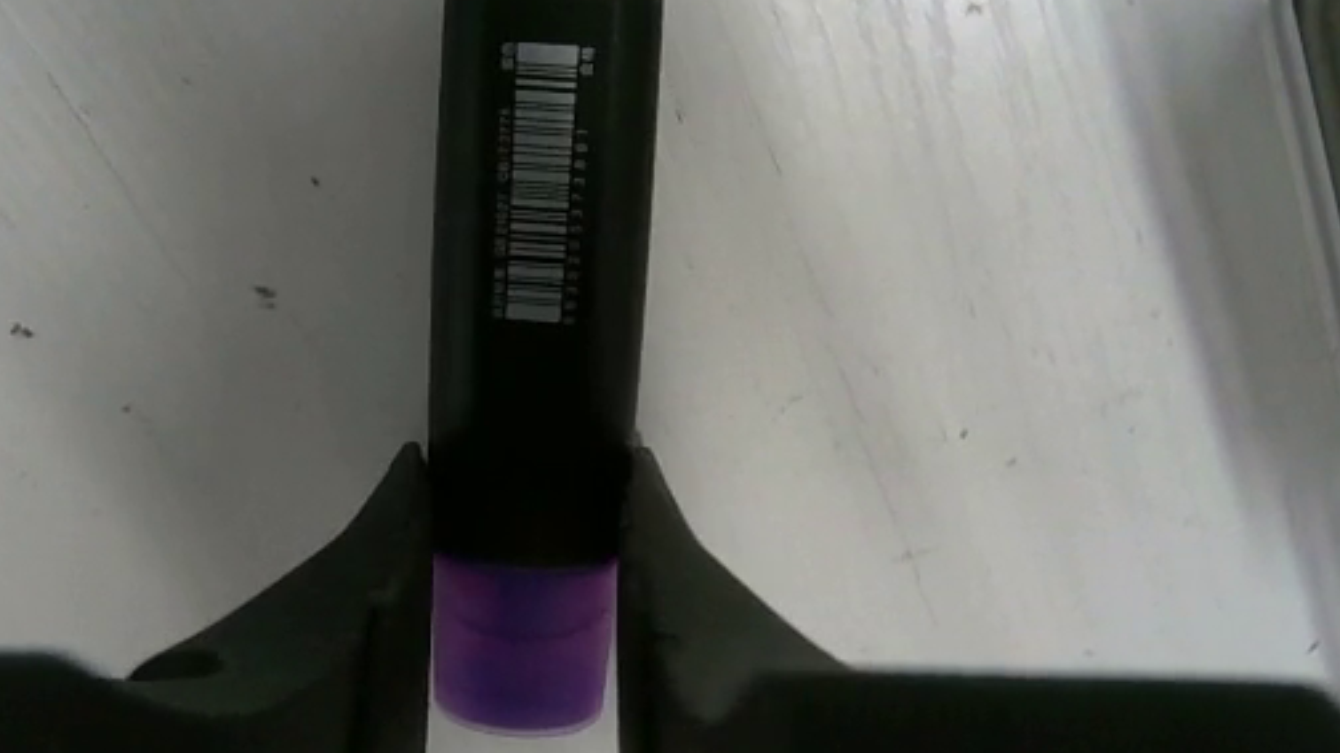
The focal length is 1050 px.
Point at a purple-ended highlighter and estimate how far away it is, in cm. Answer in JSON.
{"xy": [546, 113], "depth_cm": 11.3}
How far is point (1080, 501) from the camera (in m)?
0.151
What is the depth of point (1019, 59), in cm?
12.2
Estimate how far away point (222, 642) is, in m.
0.081
